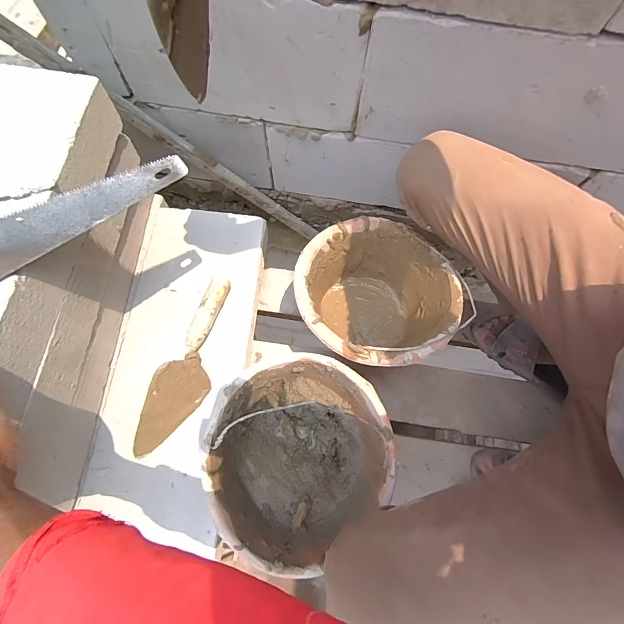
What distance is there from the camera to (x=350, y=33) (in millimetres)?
460

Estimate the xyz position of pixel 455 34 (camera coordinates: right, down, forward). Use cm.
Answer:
(18.5, -35.8, 44.1)

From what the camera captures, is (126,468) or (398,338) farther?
(398,338)

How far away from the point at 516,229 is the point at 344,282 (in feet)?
0.992

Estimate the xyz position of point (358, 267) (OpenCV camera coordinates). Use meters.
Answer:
(0.088, -0.085, 0.648)

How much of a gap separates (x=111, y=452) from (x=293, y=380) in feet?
0.942

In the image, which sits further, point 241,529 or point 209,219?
point 209,219

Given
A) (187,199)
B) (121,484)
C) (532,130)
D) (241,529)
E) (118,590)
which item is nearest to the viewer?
(118,590)

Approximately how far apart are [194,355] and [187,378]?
3.5 centimetres

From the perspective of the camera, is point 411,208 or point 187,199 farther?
point 187,199

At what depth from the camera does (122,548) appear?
0.637 feet

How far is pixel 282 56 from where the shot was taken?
1.664 ft

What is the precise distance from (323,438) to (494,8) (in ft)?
2.039

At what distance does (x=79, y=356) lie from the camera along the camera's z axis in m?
0.455

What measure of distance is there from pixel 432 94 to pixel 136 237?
21.06 inches

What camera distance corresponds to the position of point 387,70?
50.1cm

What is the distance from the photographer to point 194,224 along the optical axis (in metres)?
0.625

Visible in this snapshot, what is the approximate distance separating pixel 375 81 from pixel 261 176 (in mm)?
335

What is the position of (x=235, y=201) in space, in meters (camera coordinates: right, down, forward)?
(-0.198, -0.287, 0.890)

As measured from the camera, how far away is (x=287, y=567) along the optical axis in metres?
0.395

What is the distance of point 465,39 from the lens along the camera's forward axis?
44.5cm

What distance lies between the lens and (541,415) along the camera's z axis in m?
0.634

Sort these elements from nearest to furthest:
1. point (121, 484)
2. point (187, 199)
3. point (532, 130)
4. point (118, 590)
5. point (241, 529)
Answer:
point (118, 590)
point (241, 529)
point (121, 484)
point (532, 130)
point (187, 199)
